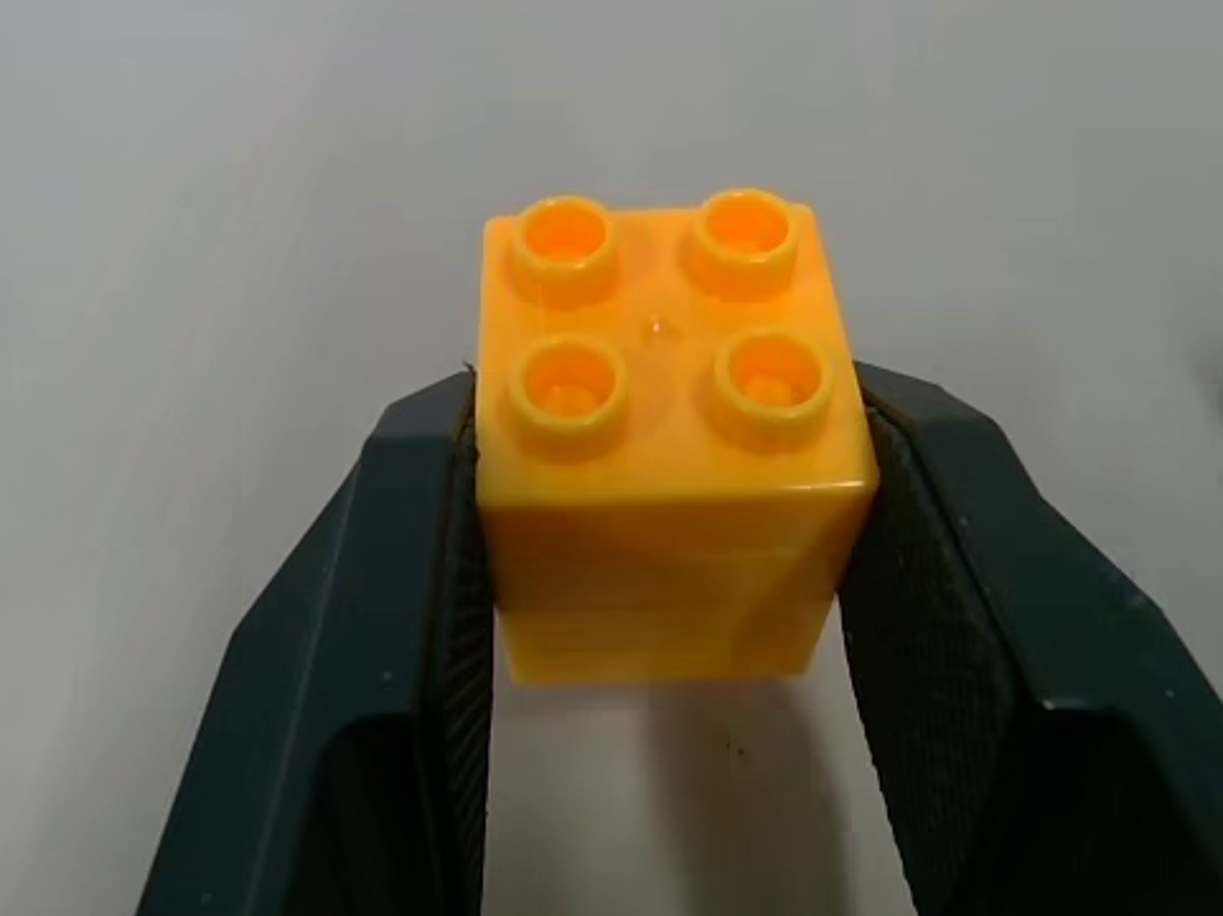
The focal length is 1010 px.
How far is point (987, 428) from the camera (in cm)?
7.6
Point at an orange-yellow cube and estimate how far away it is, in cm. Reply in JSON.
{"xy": [677, 469], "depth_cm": 7.8}
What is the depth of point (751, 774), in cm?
9.4
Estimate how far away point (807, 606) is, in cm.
9.2
